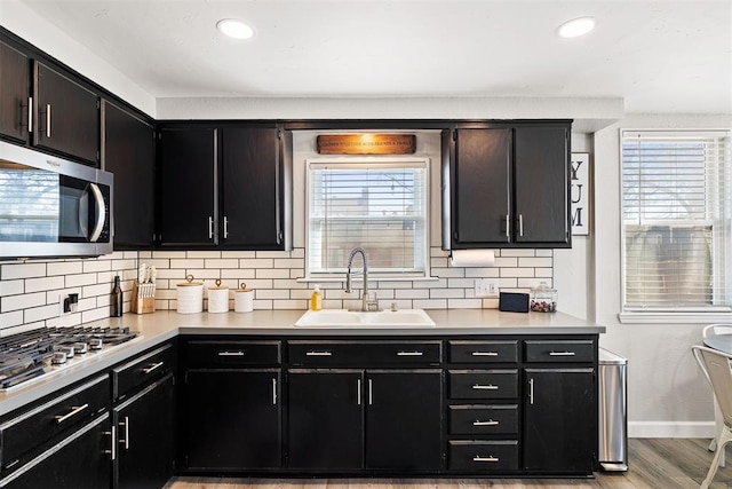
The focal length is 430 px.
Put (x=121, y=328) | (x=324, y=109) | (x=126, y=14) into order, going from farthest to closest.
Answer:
(x=324, y=109)
(x=121, y=328)
(x=126, y=14)

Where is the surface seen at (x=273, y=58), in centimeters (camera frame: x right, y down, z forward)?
(-49, -98, 227)

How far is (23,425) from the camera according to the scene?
54.6 inches

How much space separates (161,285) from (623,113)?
3.43 meters

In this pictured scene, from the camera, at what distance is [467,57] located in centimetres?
225

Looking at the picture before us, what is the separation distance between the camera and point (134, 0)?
5.72 feet

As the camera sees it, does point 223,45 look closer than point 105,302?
Yes

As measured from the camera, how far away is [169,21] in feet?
6.22

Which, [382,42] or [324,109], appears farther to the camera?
[324,109]

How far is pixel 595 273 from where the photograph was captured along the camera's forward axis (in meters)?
3.16

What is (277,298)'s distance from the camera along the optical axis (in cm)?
309

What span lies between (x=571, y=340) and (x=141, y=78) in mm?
2965

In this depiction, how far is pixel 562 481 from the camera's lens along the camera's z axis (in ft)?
8.14

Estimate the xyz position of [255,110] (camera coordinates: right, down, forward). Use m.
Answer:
(-0.73, -0.89, 2.84)

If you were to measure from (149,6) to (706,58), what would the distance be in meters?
2.79

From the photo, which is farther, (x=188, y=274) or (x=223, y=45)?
(x=188, y=274)

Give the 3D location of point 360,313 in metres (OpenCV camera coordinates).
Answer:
(-0.04, 0.48, 2.97)

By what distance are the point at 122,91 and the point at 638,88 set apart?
124 inches

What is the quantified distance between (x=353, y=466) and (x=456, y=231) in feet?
5.11

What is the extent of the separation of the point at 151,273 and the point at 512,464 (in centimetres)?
263

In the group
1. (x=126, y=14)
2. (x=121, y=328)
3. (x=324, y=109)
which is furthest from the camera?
(x=324, y=109)

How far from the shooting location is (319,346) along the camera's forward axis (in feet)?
8.11

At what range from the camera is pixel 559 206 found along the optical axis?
9.18 ft
